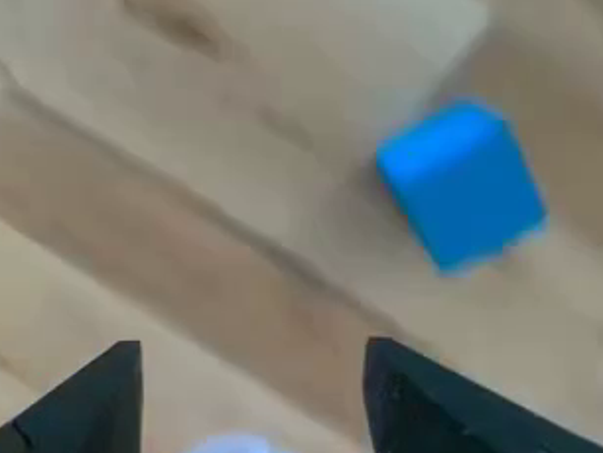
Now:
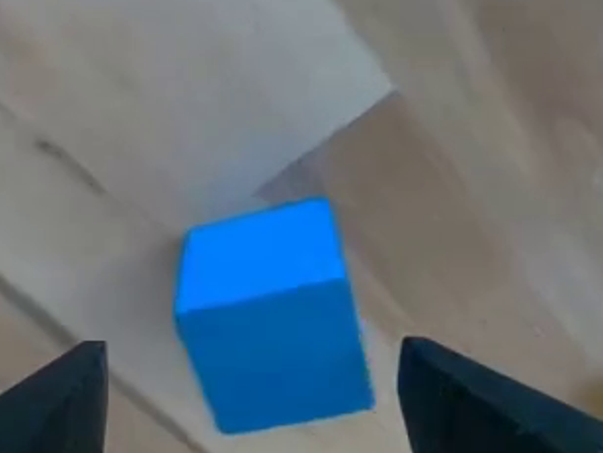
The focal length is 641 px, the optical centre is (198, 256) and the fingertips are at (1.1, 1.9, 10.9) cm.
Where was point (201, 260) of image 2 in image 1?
[399, 159]
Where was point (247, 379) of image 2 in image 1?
[454, 220]
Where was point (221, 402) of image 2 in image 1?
[438, 242]
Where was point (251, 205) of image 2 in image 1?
[416, 119]
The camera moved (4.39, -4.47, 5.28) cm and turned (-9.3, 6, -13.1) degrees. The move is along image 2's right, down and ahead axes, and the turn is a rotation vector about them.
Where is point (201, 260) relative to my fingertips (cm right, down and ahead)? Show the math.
Same point in image 1: (399, 159)
Lens distortion: small
Without the rotation = (399, 159) rotated by (9.3, -6, 13.1) degrees = (361, 96)
Disparity in y = 96 - 260 = -164 px
Pixels from centre = 96 - 256 = -160 px
Depth = (focal length · move down - pixels from centre · move ahead) / disparity = (641 · (-4.47) - (-160) · 5.28) / (-164) = (-2865.27 - (-844.8)) / (-164) = -2020.47 / (-164) = 12.3 cm
Right of the camera = (x - centre x) · depth / focal length = (201 - 198) · 12.3 / 641 = 0.1 cm
Down from the camera = (y - centre y) · depth / focal length = (260 - 256) · 12.3 / 641 = 0.1 cm
Offset = (right, down, depth) - fingertips = (0.1, 0.1, 12.3) - (1.1, 1.9, 10.9) = (-1.0, -1.8, 1.4) cm
Between the fingers? no
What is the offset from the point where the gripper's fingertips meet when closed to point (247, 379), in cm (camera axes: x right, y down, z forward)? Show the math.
Same point in image 1: (454, 220)
Lens distortion: small
Without the rotation = (454, 220) rotated by (9.3, -6, 13.1) degrees = (396, 169)
Disparity in y = 169 - 379 = -210 px
Pixels from centre = 169 - 256 = -87 px
Depth = (focal length · move down - pixels from centre · move ahead) / disparity = (641 · (-4.47) - (-87) · 5.28) / (-210) = (-2865.27 - (-459.36)) / (-210) = -2405.91 / (-210) = 11.5 cm
Right of the camera = (x - centre x) · depth / focal length = (247 - 198) · 11.5 / 641 = 0.9 cm
Down from the camera = (y - centre y) · depth / focal length = (379 - 256) · 11.5 / 641 = 2.2 cm
Offset = (right, down, depth) - fingertips = (0.9, 2.2, 11.5) - (1.1, 1.9, 10.9) = (-0.2, 0.3, 0.6) cm
Between the fingers? yes
